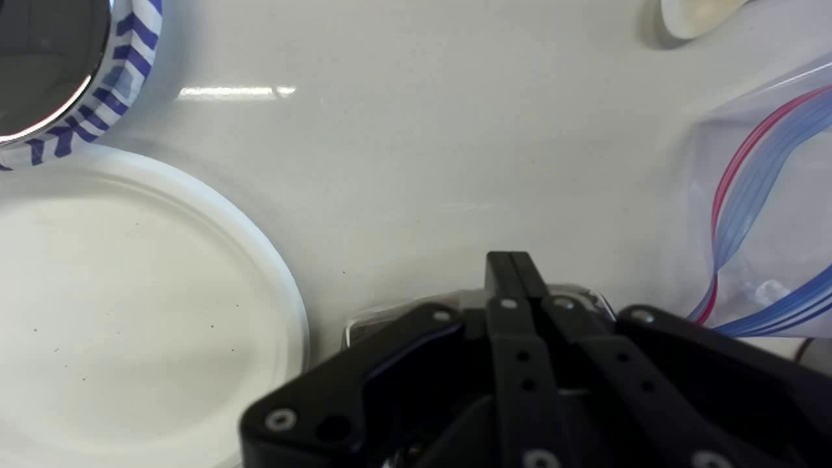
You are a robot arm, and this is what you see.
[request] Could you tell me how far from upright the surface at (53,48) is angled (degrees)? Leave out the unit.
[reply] 81
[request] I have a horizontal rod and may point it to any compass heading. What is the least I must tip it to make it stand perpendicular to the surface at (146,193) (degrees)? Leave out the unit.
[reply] 49
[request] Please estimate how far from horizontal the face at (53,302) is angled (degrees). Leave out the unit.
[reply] 2
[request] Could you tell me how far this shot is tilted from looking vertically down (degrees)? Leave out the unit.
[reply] 22
